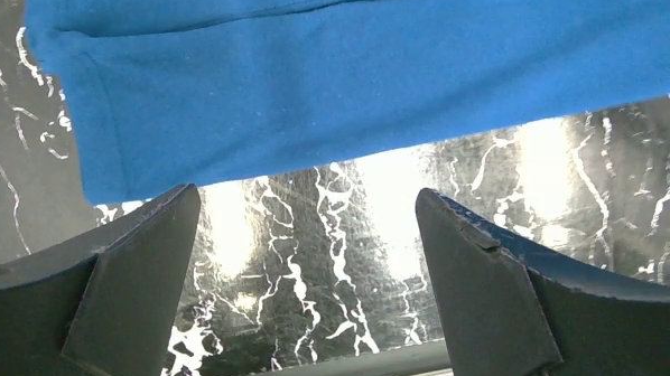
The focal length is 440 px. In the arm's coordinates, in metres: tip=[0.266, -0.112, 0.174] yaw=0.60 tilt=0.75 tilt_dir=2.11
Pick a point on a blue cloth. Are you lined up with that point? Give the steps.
Blue cloth: pixel (235, 24)
Spot straight below the gripper: (295, 143)
Error right in the image: about -0.041 m
Error up in the image: about 0.080 m
Image right, in the arm's axes = (cos(yaw), sin(yaw)) = (cos(0.60), sin(0.60)) = (0.825, 0.565)
Image up, in the arm's axes = (-sin(yaw), cos(yaw)) = (-0.565, 0.825)
Move = error right * image right + error up * image up = -0.041 * (0.825, 0.565) + 0.080 * (-0.565, 0.825) = (-0.079, 0.043) m
Goal = tip + move = (0.266, -0.112) + (-0.079, 0.043) = (0.187, -0.069) m
Distance to move = sqrt((-0.079)^2 + 0.043^2) = 0.090 m
Lined up (within 0.02 m)? 0.090 >= 0.02, so no
